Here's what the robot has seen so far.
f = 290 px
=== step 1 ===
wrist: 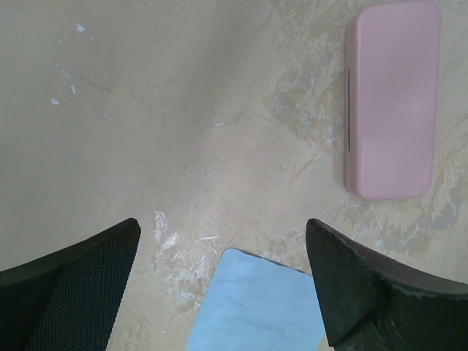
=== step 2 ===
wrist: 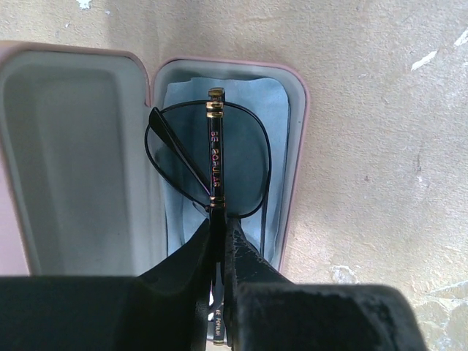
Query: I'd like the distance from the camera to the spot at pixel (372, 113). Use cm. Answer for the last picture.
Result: 12
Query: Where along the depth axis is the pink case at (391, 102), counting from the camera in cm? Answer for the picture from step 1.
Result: 24
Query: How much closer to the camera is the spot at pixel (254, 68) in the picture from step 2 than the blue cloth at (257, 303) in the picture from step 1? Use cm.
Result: 18
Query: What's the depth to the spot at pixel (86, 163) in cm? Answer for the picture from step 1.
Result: 28
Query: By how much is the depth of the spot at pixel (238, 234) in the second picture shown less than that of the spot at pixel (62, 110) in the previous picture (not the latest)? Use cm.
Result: 15
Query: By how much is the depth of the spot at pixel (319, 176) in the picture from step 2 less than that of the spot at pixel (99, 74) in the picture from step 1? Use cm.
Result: 12
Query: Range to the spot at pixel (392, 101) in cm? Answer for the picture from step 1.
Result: 24
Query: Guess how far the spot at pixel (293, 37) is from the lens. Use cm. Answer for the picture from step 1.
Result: 25
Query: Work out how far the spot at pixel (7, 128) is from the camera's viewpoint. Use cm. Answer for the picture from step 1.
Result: 27
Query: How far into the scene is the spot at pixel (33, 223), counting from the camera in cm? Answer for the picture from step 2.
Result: 8
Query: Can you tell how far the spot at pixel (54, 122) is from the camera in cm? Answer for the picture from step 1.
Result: 27
